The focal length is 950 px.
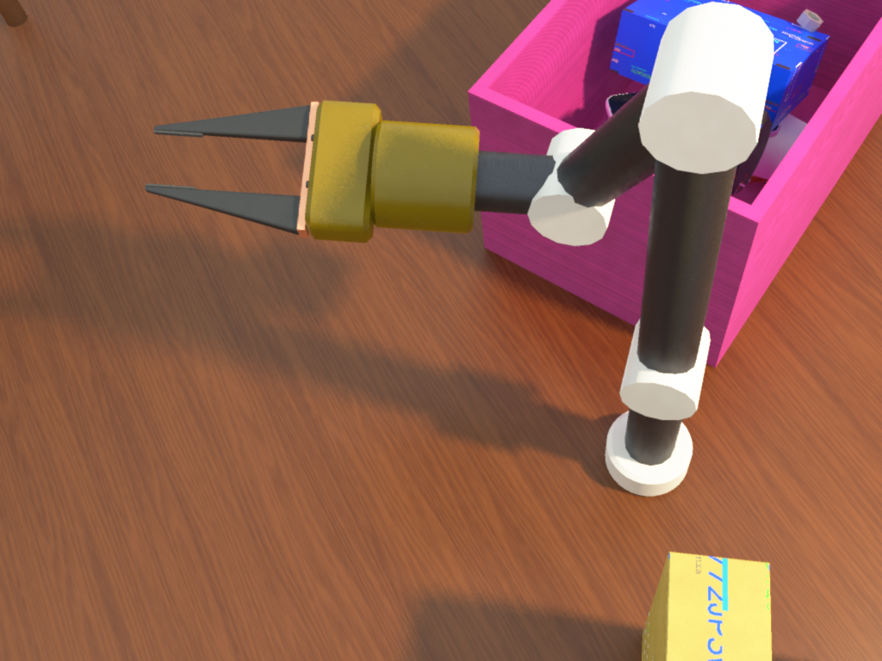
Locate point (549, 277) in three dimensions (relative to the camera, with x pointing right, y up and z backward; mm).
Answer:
(108, 52, -938)

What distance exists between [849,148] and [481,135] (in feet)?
1.243

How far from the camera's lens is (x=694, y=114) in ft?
1.428

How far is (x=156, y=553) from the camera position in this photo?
2.753ft

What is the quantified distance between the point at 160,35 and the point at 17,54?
0.611 ft

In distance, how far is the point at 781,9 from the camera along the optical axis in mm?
989

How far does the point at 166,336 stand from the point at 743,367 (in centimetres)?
56.4

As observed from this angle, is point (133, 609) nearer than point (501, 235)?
Yes

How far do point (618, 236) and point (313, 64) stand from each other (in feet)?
1.666

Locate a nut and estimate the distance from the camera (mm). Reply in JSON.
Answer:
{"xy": [810, 21], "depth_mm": 860}

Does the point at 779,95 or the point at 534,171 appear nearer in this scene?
the point at 534,171

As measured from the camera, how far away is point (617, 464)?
0.803 meters

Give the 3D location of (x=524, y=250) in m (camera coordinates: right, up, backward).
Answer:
(0.082, 0.078, -0.930)

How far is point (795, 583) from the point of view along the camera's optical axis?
0.769 m

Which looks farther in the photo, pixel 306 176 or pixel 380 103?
pixel 380 103

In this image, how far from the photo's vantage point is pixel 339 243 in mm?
996

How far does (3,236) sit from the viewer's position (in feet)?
3.444

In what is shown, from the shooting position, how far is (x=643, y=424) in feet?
2.422
